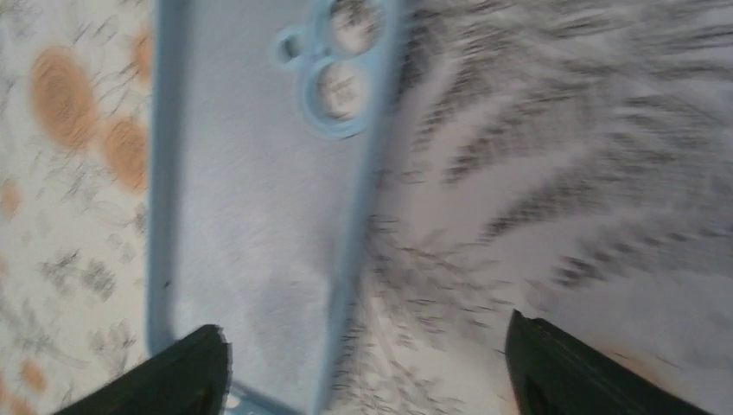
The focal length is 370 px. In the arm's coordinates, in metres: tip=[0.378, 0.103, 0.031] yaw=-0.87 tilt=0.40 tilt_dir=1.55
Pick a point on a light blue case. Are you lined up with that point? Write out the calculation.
Light blue case: pixel (263, 166)
Going straight down, the gripper lands at: (396, 308)
Offset right in the picture ≈ -0.044 m
Offset up in the picture ≈ 0.044 m
Picture right, in the arm's axes = (cos(yaw), sin(yaw)) = (cos(-0.87), sin(-0.87)) = (0.645, -0.764)
Picture up, in the arm's axes = (-sin(yaw), cos(yaw)) = (0.764, 0.645)
Move = offset right * picture right + offset up * picture up = -0.044 * (0.645, -0.764) + 0.044 * (0.764, 0.645) = (0.005, 0.062) m
Goal = tip + move = (0.378, 0.103) + (0.005, 0.062) = (0.383, 0.165) m
Length of the move = sqrt(0.005^2 + 0.062^2) = 0.062 m
Lined up (within 0.02 m)? 0.062 >= 0.02, so no
